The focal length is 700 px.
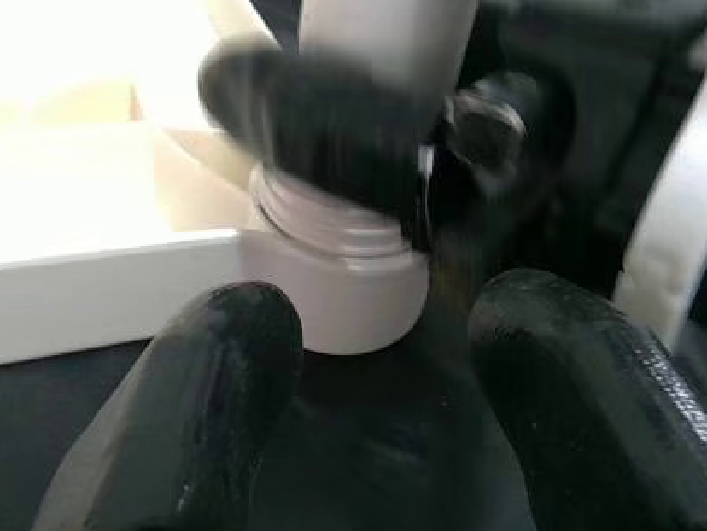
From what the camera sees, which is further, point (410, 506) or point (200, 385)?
point (410, 506)

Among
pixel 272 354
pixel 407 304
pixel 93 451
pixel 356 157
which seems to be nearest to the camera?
pixel 93 451

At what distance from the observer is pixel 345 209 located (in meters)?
0.149

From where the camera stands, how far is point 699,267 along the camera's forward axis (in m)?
0.098

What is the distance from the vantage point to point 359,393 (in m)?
0.170

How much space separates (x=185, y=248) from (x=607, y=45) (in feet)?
0.314

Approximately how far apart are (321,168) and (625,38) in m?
0.055

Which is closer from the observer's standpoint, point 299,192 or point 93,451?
point 93,451

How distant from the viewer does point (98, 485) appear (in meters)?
0.058

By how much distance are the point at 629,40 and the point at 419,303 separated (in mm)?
87

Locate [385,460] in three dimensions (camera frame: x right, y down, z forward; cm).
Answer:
(0.7, 4.4, 15.7)

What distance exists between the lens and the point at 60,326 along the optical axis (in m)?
0.156

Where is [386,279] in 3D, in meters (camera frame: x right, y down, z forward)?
(0.008, 0.003, 0.163)

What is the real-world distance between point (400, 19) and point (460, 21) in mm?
13

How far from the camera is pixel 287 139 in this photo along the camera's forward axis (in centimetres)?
13.0

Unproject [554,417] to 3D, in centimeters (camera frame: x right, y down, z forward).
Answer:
(2.1, 1.6, 7.3)

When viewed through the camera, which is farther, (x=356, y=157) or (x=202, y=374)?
(x=356, y=157)

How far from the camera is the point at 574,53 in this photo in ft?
0.368

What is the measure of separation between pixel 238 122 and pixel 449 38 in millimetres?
46

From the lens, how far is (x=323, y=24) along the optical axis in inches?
5.59

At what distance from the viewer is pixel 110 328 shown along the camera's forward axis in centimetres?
16.2

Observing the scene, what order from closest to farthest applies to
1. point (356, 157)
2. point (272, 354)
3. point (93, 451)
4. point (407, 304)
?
point (93, 451)
point (272, 354)
point (356, 157)
point (407, 304)
